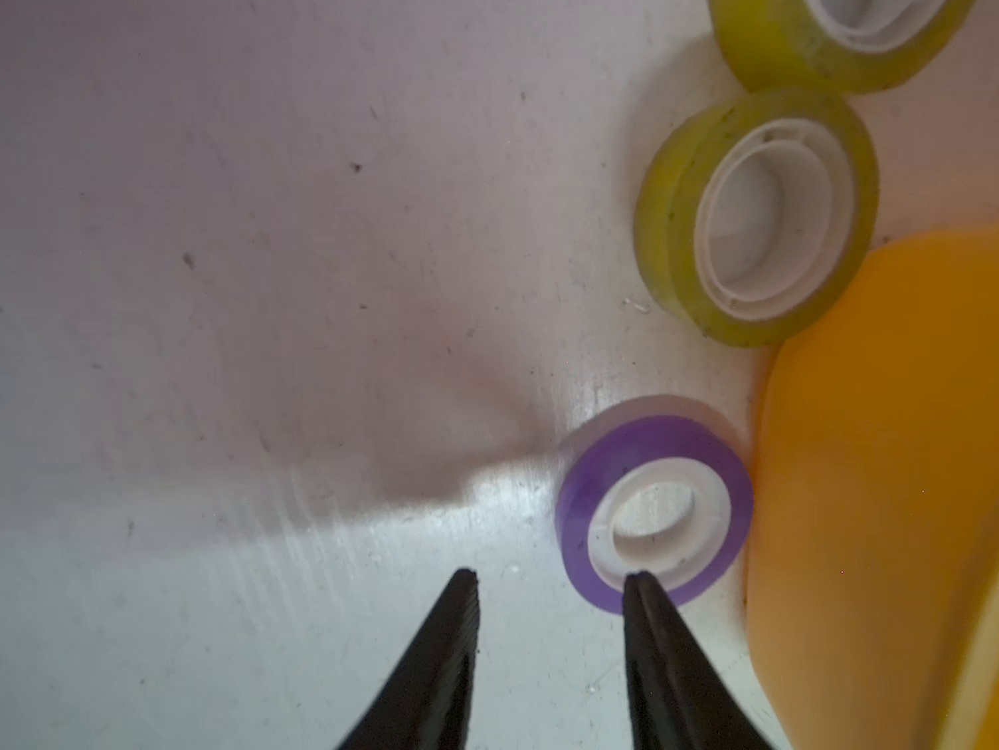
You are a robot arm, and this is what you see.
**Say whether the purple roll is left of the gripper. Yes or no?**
no

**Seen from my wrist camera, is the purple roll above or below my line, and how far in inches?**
up 0.6 inches

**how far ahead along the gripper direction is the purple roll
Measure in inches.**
approximately 1.0 inches

